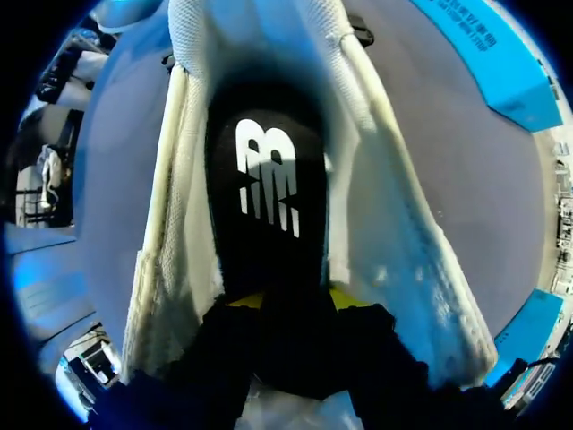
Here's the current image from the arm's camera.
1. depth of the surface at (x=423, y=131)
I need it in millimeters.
That's 127 mm.
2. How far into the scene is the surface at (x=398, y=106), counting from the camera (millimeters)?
It's roughly 125 mm from the lens.
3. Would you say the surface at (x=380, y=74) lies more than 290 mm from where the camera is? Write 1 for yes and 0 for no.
0
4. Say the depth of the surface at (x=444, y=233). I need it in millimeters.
Its depth is about 132 mm.
